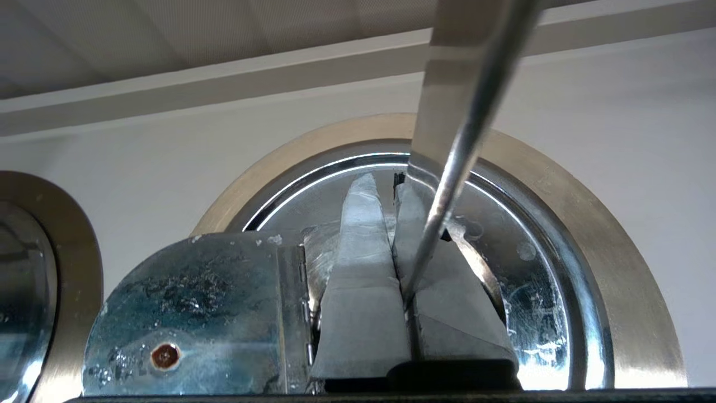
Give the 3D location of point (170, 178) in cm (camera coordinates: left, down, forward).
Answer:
(14.2, -1.7, 26.9)

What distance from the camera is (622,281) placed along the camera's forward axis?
196 mm

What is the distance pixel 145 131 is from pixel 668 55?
1.308ft

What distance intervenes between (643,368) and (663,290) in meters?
0.044

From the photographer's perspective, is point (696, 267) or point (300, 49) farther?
point (300, 49)

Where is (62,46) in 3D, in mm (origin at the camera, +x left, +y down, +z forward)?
(218, -114, 262)

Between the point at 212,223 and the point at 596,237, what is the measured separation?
23.9 centimetres

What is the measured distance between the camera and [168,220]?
256 millimetres

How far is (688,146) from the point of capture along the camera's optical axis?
0.223 meters

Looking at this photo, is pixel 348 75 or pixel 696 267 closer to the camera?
pixel 696 267

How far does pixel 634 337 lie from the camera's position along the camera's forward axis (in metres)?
0.184

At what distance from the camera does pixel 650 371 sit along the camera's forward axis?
17.8 cm

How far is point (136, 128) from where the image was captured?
11.57 inches

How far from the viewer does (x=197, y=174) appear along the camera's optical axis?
268 mm

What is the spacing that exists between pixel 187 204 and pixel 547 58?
288 millimetres

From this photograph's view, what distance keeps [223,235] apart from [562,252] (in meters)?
0.193

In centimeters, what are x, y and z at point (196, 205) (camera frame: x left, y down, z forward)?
(11.8, 0.3, 25.9)

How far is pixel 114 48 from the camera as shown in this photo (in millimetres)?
266

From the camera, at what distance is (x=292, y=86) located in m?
0.282

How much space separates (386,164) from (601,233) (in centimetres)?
13.5
